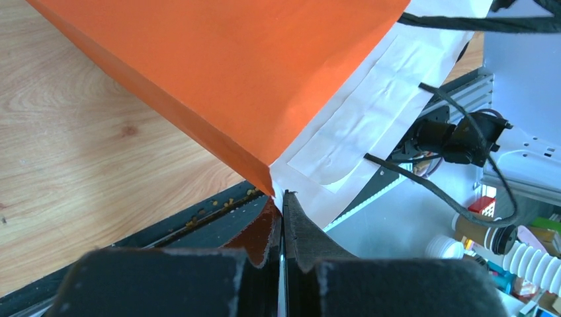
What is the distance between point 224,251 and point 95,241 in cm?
36.0

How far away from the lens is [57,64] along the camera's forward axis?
26.3cm

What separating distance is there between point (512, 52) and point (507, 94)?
102 millimetres

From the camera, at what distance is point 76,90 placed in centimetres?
27.5

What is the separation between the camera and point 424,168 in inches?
25.21

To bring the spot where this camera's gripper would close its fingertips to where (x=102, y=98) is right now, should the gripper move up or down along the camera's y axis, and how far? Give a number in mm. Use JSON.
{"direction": "up", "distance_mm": 81}

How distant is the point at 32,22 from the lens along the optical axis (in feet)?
0.813

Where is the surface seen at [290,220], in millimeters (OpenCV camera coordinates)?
(2, 21, 100)

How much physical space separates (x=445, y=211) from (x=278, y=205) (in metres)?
0.775

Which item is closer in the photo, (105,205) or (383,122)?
(383,122)

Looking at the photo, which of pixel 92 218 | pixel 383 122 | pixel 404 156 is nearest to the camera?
pixel 383 122

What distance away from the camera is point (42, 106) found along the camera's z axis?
265 millimetres

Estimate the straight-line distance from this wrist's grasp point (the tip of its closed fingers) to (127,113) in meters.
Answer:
0.239

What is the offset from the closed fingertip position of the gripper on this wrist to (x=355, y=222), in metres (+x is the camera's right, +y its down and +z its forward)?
(0.137, 0.103, 0.407)

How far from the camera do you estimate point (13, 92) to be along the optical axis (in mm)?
252

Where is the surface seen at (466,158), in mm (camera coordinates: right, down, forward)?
(313, -6, 492)

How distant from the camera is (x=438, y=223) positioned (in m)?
0.749

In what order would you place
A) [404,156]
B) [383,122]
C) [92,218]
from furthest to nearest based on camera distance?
[404,156], [92,218], [383,122]

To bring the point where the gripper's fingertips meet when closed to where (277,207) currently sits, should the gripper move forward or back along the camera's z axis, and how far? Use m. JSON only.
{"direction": "back", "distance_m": 0.033}

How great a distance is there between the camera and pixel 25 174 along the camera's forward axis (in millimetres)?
271

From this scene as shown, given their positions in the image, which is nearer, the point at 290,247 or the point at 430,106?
the point at 290,247

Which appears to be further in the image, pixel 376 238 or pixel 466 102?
pixel 466 102

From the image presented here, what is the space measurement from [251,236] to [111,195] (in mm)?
293

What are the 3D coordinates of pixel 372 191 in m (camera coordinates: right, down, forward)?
(0.168, 0.059, 0.557)

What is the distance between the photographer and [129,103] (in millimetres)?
302

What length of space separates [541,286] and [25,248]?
3.309ft
